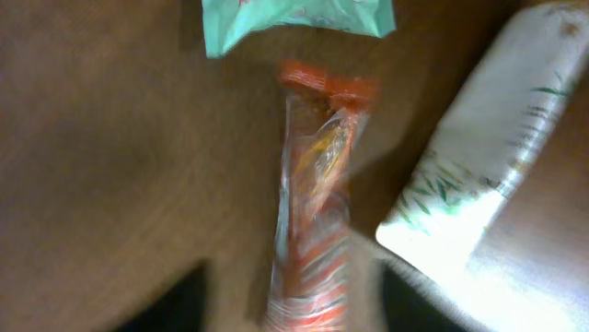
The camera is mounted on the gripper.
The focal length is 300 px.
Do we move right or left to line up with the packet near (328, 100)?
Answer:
right
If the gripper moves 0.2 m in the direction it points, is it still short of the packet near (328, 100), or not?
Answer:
nope
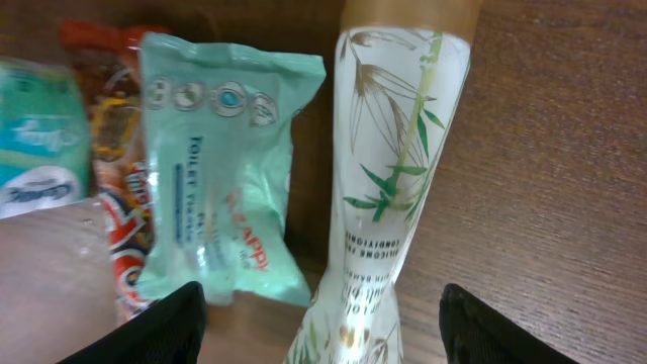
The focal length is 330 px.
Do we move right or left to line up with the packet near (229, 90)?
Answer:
left
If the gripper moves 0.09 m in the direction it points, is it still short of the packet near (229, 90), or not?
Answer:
nope
